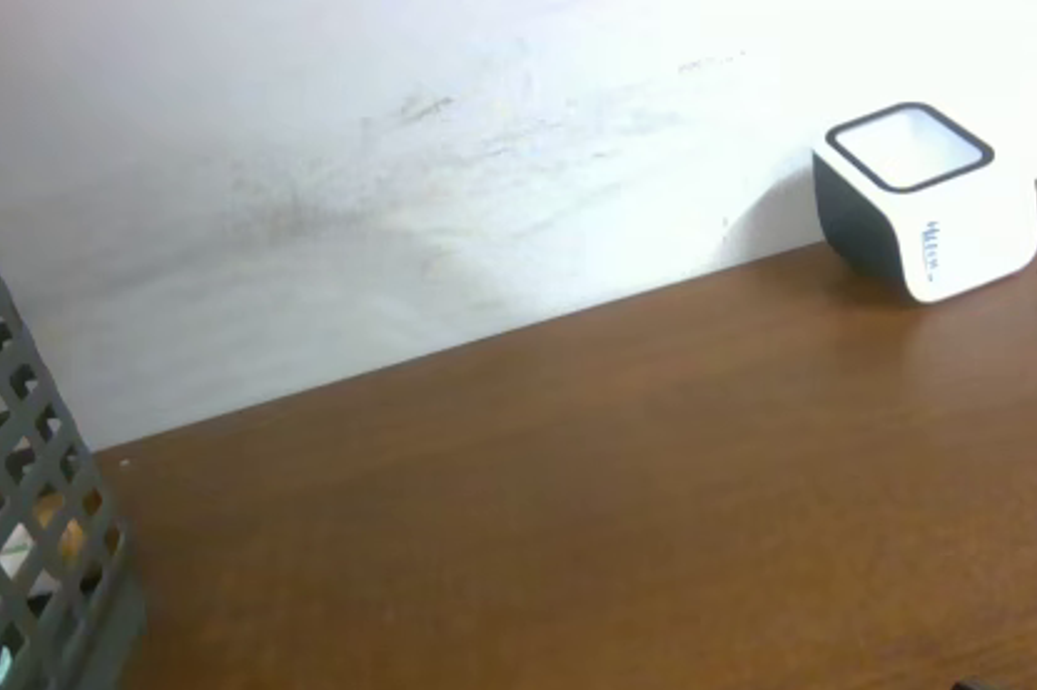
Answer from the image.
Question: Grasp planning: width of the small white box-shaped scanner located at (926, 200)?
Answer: 11.9 cm

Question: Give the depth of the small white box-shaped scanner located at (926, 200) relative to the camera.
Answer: 46.5 cm

